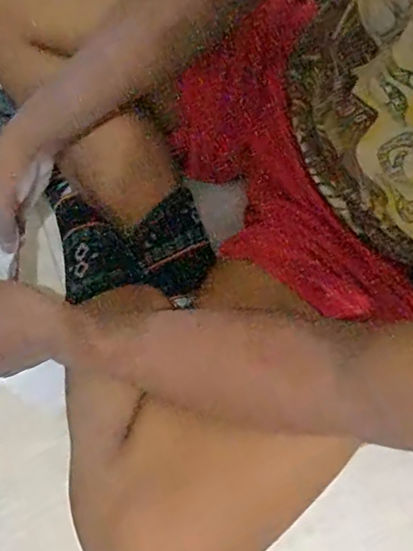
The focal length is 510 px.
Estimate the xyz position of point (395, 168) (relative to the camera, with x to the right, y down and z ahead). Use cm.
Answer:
(11.2, -6.4, 30.6)

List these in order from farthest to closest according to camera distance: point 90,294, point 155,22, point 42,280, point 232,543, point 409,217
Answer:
1. point 42,280
2. point 90,294
3. point 155,22
4. point 232,543
5. point 409,217

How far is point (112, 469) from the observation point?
0.419m

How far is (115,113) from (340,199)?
0.232m

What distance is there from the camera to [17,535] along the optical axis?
585mm

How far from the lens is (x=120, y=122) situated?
0.497 m

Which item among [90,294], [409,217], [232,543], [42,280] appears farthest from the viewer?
[42,280]

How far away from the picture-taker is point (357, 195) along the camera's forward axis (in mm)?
421

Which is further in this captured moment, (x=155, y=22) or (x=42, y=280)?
(x=42, y=280)

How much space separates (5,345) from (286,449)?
242 mm

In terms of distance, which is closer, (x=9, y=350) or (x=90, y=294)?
(x=9, y=350)

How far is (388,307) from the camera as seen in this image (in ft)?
1.363

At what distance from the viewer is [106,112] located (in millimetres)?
488

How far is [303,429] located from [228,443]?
59 mm

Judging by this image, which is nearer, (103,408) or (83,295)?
(103,408)

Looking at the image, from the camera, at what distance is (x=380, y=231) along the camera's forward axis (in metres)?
0.428

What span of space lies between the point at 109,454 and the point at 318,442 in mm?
162

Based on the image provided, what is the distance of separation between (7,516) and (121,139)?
432 mm

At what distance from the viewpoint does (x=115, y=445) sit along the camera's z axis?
422 millimetres

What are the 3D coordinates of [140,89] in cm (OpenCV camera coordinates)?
(-6.4, -18.3, 48.4)

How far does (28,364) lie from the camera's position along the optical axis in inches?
17.77

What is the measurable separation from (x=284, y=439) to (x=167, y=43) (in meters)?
0.355

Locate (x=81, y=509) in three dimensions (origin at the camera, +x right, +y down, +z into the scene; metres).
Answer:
(-0.097, 0.179, 0.415)
